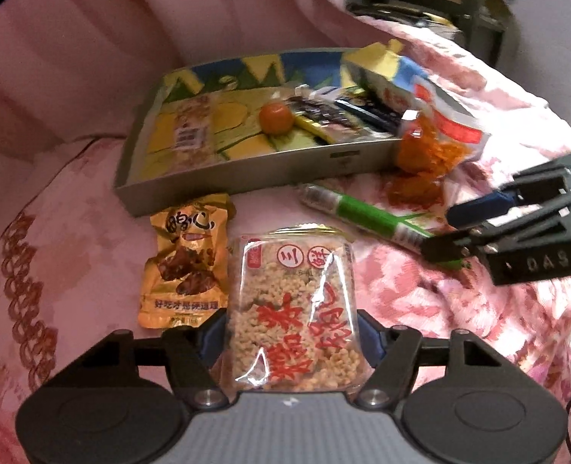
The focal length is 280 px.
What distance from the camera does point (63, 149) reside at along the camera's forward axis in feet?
0.901

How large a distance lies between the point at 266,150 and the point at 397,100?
13.9 cm

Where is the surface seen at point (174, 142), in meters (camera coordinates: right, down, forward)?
(-0.094, -0.077, 0.219)

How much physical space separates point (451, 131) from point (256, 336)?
170 mm

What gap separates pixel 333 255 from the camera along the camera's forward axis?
0.158m

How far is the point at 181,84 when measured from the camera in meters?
0.338

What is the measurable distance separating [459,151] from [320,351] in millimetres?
160

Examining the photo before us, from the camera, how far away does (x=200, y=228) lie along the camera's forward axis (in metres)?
0.183

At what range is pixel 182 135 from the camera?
22.4cm

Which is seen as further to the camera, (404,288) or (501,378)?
(404,288)

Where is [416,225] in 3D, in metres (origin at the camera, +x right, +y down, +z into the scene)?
(0.093, -0.005, 0.186)

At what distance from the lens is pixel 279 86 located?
13.13 inches

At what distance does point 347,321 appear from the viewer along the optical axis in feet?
0.439

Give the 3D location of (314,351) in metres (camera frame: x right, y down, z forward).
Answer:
(0.014, 0.057, 0.125)

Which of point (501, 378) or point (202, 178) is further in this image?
point (202, 178)

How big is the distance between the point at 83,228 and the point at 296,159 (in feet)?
0.618

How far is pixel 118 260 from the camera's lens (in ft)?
0.596

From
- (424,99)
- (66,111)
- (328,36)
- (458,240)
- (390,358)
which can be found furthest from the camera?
(328,36)

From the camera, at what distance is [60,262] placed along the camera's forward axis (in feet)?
0.583

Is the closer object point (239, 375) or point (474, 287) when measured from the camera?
point (239, 375)

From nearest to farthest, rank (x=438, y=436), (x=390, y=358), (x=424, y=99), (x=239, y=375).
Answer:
(x=438, y=436) < (x=390, y=358) < (x=239, y=375) < (x=424, y=99)

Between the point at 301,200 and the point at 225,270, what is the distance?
80mm

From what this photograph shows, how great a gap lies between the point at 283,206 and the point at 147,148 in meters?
0.167
